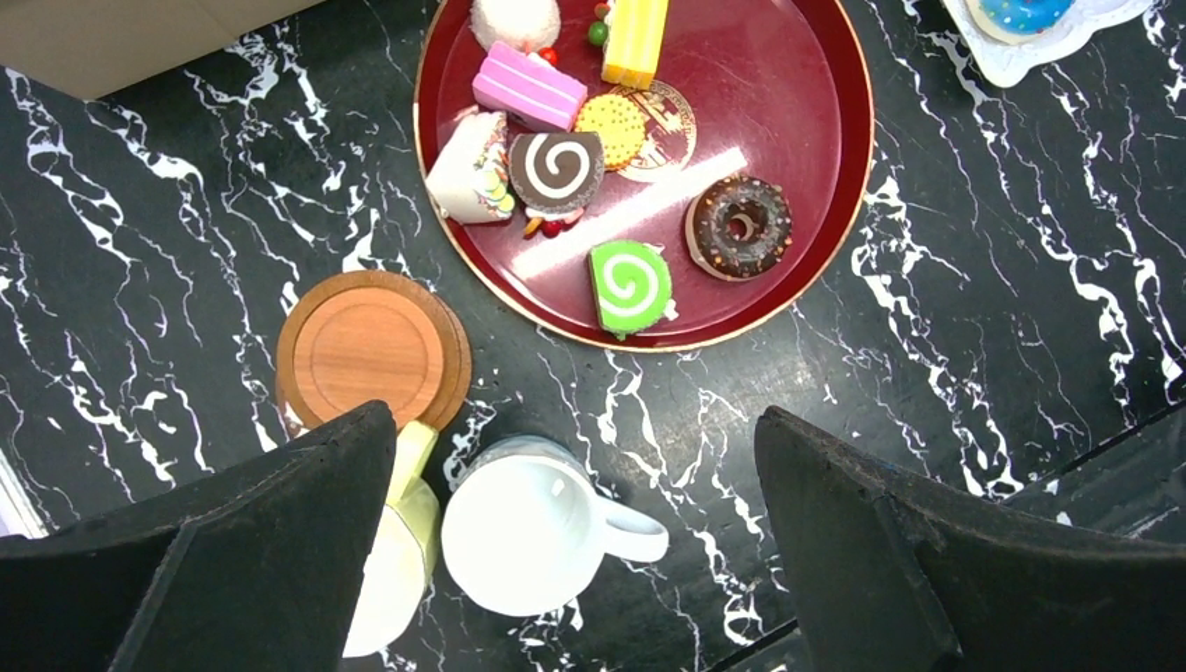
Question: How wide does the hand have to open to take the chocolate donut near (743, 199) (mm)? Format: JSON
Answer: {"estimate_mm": 67}

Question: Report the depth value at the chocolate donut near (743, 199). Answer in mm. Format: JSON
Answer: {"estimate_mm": 385}

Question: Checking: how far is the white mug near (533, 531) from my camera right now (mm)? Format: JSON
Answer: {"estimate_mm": 336}

